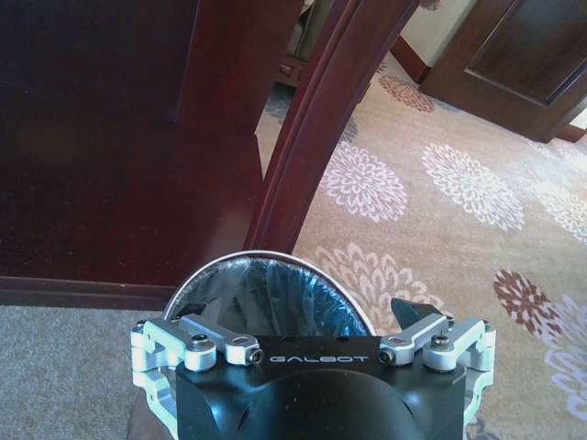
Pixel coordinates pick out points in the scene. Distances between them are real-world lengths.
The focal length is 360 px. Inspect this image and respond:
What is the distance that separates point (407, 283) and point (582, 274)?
0.778 m

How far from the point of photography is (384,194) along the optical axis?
1050 millimetres

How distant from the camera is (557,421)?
745 mm

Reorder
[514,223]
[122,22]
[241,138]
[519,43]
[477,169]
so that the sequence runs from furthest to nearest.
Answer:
[519,43]
[477,169]
[514,223]
[241,138]
[122,22]

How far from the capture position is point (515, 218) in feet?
4.129

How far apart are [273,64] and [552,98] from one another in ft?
5.686

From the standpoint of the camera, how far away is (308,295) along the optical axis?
0.424 metres

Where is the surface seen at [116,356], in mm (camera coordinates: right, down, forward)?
(-252, 196, 519)

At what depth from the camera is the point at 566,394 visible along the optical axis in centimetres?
80.2

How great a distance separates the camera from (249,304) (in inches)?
17.57

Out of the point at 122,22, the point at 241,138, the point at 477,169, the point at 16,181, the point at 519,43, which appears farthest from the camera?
the point at 519,43

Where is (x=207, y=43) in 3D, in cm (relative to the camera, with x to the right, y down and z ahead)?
(-15.6, -34.1, 68.0)

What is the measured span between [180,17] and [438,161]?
1.024 m

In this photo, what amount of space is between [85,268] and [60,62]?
0.421 metres

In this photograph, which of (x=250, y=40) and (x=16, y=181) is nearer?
(x=16, y=181)

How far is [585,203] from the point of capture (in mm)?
1617

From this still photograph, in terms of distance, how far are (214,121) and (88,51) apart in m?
0.265

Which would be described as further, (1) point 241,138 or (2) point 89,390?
(1) point 241,138

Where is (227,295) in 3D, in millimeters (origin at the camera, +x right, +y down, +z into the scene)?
(-72, 87, 421)

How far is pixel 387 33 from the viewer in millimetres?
376

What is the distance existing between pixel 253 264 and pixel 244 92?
48.8 centimetres

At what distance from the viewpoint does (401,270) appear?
0.867 meters

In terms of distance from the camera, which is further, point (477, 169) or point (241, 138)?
point (477, 169)
